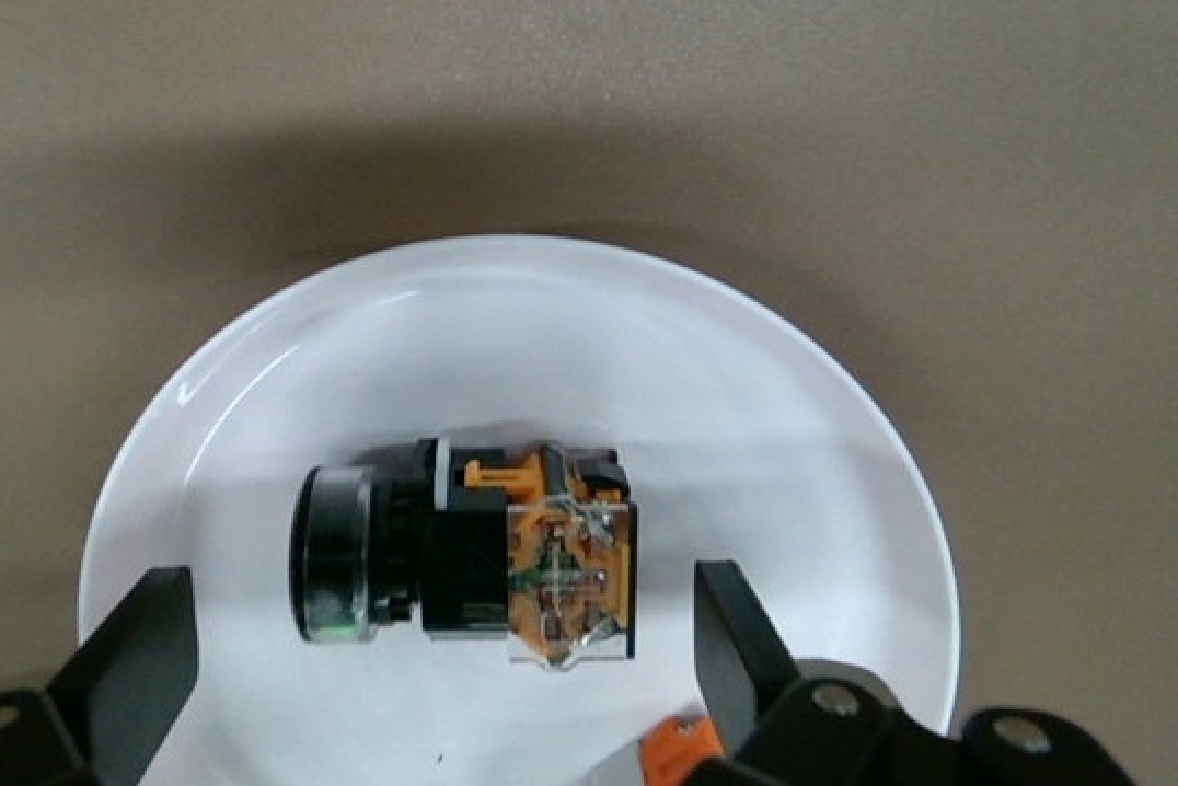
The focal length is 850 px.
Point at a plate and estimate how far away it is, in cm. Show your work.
Location: (765, 463)
Edge pixels: (95, 514), (936, 514)
Apparent size = 936 − 95 = 841 px
Real size ≈ 17.5 cm
Depth = focal length × real size ÷ apparent size = 850 × 17.5 ÷ 841 = 17.7 cm
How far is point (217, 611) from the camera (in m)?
0.193
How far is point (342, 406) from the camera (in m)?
0.183
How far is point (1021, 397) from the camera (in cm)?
18.4
